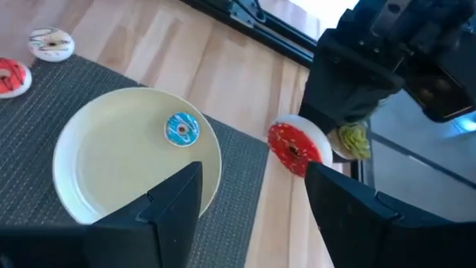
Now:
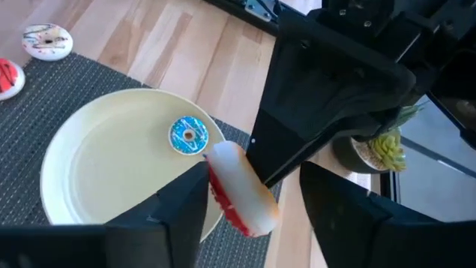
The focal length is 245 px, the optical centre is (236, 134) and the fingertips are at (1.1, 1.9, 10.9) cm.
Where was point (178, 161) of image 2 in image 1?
[173, 152]
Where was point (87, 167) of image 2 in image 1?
[92, 157]
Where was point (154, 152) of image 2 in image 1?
[152, 145]
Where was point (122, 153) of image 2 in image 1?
[123, 145]
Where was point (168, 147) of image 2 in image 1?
[164, 140]
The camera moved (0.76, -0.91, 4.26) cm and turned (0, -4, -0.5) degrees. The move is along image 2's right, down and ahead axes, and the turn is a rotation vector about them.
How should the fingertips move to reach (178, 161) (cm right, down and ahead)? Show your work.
In image 1: (173, 152)
Lens distortion: small
Without the rotation = (173, 152) rotated by (0, 4, 0.5) degrees = (191, 151)
Disparity in x = 191 − 178 = 13 px
Pixels from centre = 191 − 236 = -45 px
Depth = (focal length × move right − pixels from centre × move ahead) ÷ disparity = (245 × 0.76 − (-45) × 4.26) ÷ 13 = (186.2 − (-191.7)) ÷ 13 = 377.9 ÷ 13 = 29.1 cm
Right of the camera = (x − centre x) × depth ÷ focal length = (178 − 236) × 29.1 ÷ 245 = -6.9 cm
Down from the camera = (y − centre y) × depth ÷ focal length = (161 − 134) × 29.1 ÷ 245 = 3.2 cm
Offset = (right, down, depth) − fingertips = (-6.9, 3.2, 29.1) − (1.1, 1.9, 10.9) = (-8.0, 1.3, 18.2) cm
If I closed now, would that point be between the fingertips? no
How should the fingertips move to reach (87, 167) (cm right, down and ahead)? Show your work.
In image 1: (92, 157)
Lens distortion: small
Without the rotation = (92, 157) rotated by (0, 4, 0.5) degrees = (114, 155)
Disparity in x = 114 − 87 = 27 px
Pixels from centre = 114 − 236 = -122 px
Depth = (focal length × move right − pixels from centre × move ahead) ÷ disparity = (245 × 0.76 − (-122) × 4.26) ÷ 27 = (186.2 − (-519.72)) ÷ 27 = 705.92 ÷ 27 = 26.1 cm
Right of the camera ≈ -16.1 cm
Down from the camera ≈ 3.5 cm
Offset = (right, down, depth) − fingertips = (-16.1, 3.5, 26.1) − (1.1, 1.9, 10.9) = (-17.2, 1.6, 15.2) cm
If I closed now, would that point be between the fingertips? no
